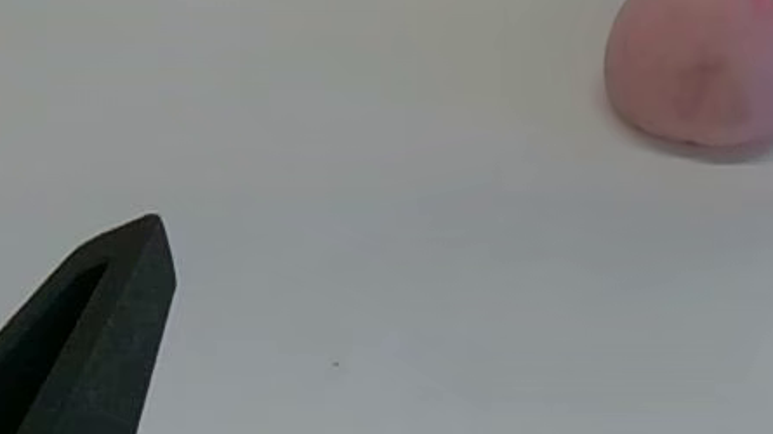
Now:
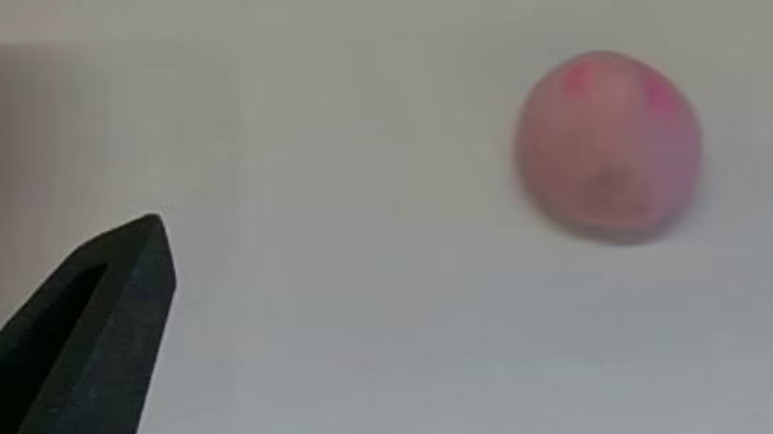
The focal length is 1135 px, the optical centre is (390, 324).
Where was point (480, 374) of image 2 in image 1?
[558, 272]
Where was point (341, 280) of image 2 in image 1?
[403, 181]
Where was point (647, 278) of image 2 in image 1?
[745, 193]
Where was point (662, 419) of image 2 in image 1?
[771, 324]
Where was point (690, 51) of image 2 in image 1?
out of view
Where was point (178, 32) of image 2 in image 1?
out of view
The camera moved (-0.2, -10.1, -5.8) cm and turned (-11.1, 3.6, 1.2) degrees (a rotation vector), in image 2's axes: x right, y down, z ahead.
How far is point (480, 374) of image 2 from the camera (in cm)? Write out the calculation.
Match in image 1: (558, 272)
Lens distortion: small
With the camera's turn undone = (558, 272) rotated by (11.1, -3.6, -1.2) degrees = (486, 45)
Disparity in y = 45 - 374 = -329 px
Pixels from centre = 45 - 324 = -279 px
Depth = (focal length · move down - pixels from centre · move ahead) / disparity = (1135 · (-10.1) - (-279) · (-5.8)) / (-329) = (-11463.5 - 1618.2) / (-329) = -13081.7 / (-329) = 39.8 cm
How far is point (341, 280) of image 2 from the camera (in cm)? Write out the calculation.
Match in image 1: (403, 181)
Lens distortion: small
With the camera's turn undone = (403, 181) rotated by (11.1, -3.6, -1.2) degrees = (325, -51)
Disparity in y = -51 - 280 = -331 px
Pixels from centre = -51 - 324 = -375 px
Depth = (focal length · move down - pixels from centre · move ahead) / disparity = (1135 · (-10.1) - (-375) · (-5.8)) / (-331) = (-11463.5 - 2175) / (-331) = -13638.5 / (-331) = 41.2 cm
